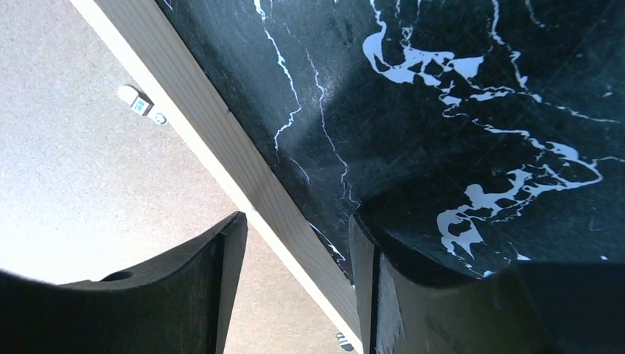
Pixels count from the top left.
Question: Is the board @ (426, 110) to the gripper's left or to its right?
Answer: right

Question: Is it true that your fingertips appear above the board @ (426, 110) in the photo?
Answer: no

